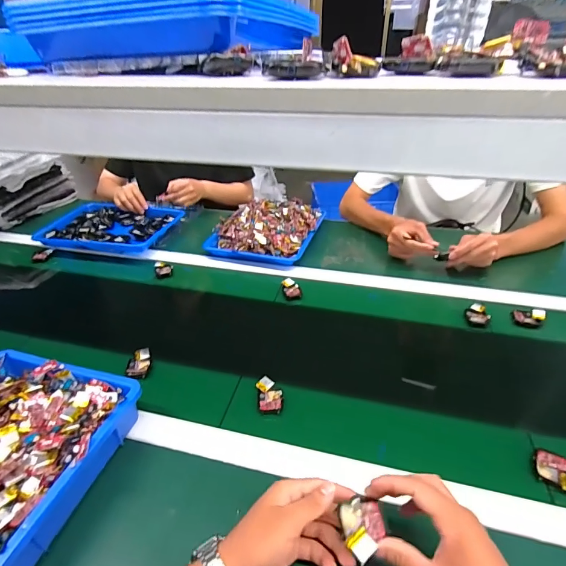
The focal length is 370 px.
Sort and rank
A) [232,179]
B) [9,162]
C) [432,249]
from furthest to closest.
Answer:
1. [232,179]
2. [9,162]
3. [432,249]

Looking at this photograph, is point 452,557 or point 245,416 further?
point 245,416

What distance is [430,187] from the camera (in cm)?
97.3

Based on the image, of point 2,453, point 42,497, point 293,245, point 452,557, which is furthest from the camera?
point 293,245

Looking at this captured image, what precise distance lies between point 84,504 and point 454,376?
36.71 inches

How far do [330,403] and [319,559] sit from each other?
194 mm

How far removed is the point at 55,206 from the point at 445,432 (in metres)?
1.207

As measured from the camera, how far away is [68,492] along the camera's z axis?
0.389m

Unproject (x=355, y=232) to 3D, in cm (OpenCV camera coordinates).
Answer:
(19.0, -13.2, 95.7)

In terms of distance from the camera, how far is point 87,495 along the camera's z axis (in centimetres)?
42.5

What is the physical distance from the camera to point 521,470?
442mm

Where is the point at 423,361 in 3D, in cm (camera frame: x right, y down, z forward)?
(40.8, 22.7, 106.4)

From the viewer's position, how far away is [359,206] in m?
0.998

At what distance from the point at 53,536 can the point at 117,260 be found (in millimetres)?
628

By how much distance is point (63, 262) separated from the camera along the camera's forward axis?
0.915 meters

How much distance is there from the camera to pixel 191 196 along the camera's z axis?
3.443 ft

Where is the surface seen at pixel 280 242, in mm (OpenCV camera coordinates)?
(-5, -96, 858)

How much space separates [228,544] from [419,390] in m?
0.866

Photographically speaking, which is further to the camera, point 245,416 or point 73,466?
point 245,416

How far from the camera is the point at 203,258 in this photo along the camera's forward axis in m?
0.862

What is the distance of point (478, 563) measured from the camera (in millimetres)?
282

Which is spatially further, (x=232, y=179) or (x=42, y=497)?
(x=232, y=179)

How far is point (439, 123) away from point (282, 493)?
0.927 meters
